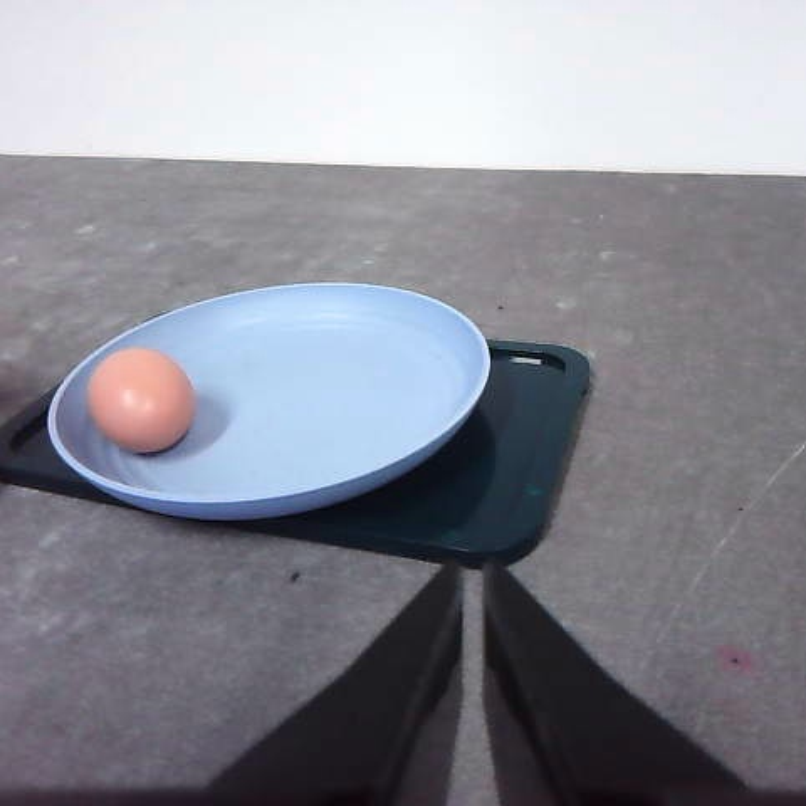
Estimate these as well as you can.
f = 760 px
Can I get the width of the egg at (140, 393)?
about 0.049 m
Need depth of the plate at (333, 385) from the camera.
about 0.385 m
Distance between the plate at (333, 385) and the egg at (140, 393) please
about 0.094 m
